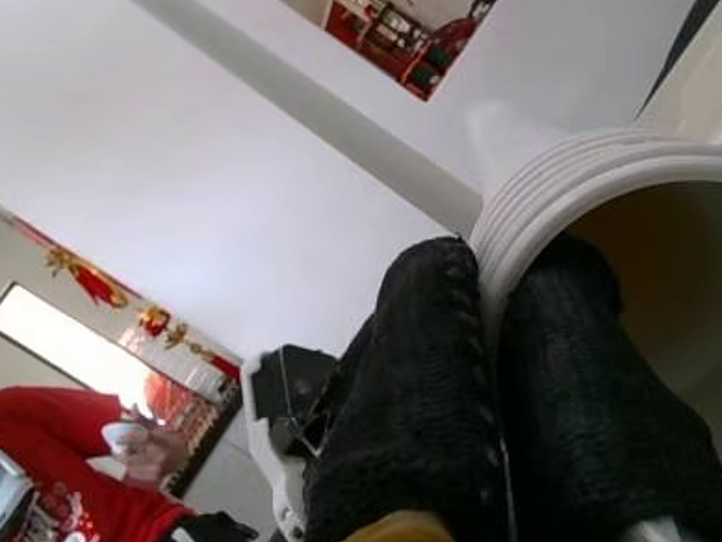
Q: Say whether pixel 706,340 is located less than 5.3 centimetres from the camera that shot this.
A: No.
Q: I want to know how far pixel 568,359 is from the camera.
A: About 6.6 centimetres.
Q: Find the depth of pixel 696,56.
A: Depth: 47.8 centimetres.
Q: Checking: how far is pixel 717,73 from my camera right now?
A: It's about 45.4 centimetres away.
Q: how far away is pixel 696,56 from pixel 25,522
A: I get 111.2 centimetres.
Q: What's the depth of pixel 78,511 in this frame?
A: Its depth is about 118.3 centimetres.
